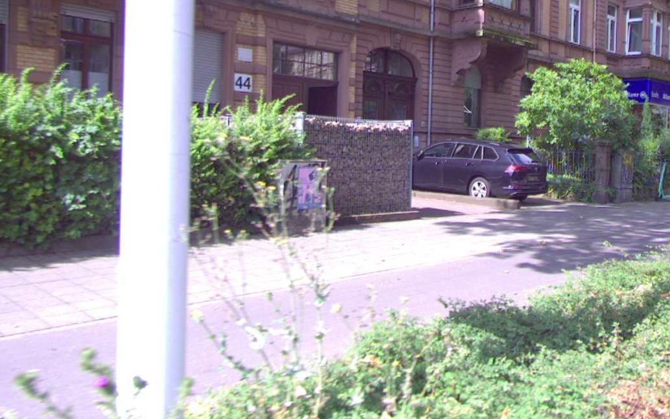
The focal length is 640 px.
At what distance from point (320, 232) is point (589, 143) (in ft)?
32.8

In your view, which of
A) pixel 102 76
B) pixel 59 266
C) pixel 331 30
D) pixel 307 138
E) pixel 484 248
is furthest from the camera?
pixel 331 30

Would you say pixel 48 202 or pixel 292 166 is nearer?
pixel 48 202

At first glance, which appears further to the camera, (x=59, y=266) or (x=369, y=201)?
(x=369, y=201)

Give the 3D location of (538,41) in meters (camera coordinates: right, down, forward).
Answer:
(7.92, -6.25, 23.76)

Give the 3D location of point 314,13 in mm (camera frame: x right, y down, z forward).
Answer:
(-522, -4889, 16432)

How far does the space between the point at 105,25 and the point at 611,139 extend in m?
12.3

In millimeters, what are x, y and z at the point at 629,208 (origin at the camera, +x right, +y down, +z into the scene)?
(6856, 9, 14284)

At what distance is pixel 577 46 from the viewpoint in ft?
84.0

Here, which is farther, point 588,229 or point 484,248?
point 588,229

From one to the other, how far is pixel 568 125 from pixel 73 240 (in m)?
13.9

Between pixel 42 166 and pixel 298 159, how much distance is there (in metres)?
3.40

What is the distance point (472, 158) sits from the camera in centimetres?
1509

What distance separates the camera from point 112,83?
1371cm

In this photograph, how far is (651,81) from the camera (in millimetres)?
26885

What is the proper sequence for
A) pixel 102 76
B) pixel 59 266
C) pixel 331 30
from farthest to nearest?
pixel 331 30 > pixel 102 76 > pixel 59 266

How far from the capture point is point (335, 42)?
1722 cm

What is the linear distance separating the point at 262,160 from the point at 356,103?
9.40 m

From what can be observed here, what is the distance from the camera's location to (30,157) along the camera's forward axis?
737cm

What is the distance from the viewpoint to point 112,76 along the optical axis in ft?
45.0

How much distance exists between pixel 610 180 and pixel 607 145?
0.90 meters

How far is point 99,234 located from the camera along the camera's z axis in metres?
8.06

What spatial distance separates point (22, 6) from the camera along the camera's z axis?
1233 cm
